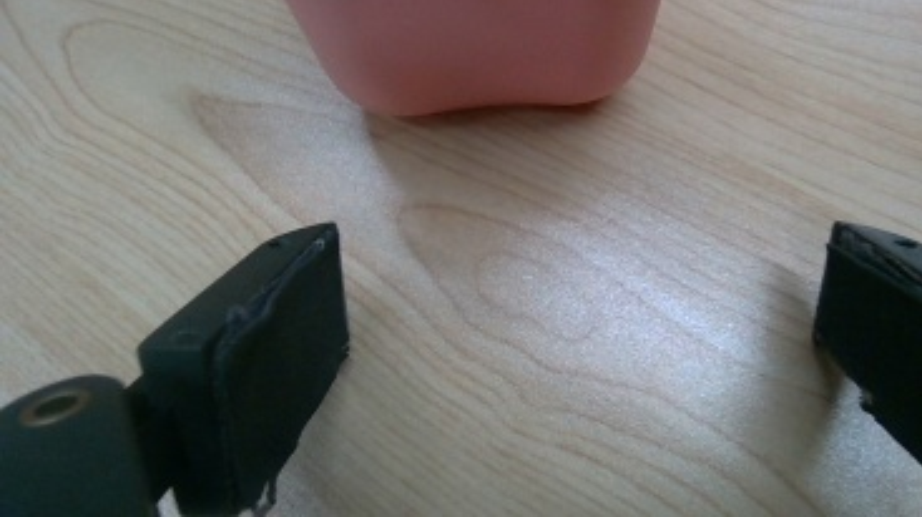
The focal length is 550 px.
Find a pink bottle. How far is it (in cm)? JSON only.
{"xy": [463, 8], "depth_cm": 8.8}
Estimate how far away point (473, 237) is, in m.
0.109
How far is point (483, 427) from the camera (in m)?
0.095
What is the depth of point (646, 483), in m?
0.091
